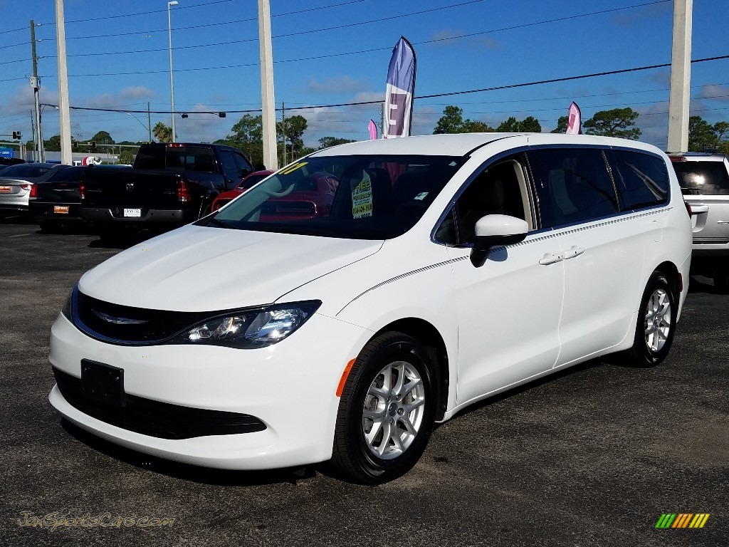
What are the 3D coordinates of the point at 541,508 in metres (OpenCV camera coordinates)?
(0.81, 1.07, 3.74)

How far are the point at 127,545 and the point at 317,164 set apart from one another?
9.68ft

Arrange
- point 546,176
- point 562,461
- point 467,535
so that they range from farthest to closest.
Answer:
point 546,176, point 562,461, point 467,535

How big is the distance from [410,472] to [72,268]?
9.38 m

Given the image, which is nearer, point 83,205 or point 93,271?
point 93,271

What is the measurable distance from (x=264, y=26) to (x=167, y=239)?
23.2 metres

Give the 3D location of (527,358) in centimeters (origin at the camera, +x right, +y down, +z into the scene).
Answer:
(95, 50, 482)

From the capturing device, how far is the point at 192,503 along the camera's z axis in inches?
148

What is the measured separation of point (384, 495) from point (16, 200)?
18.7 meters

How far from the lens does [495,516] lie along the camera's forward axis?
3650 mm

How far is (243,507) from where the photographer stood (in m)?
3.73

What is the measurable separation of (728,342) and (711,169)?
3342mm

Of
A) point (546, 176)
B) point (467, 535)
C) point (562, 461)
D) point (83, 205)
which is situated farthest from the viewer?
point (83, 205)

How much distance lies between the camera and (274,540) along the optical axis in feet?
11.2

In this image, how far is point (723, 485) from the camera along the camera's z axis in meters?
4.04

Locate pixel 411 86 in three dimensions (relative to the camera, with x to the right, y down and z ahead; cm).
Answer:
(90, -354, 1556)

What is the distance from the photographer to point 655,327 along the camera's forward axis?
20.6 feet

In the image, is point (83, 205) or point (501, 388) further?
point (83, 205)

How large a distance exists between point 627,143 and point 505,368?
2548 mm

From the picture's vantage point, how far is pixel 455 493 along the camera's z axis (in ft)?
12.9

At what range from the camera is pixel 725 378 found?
6.09 meters

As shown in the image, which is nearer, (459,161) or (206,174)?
(459,161)

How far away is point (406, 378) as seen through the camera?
4.06m
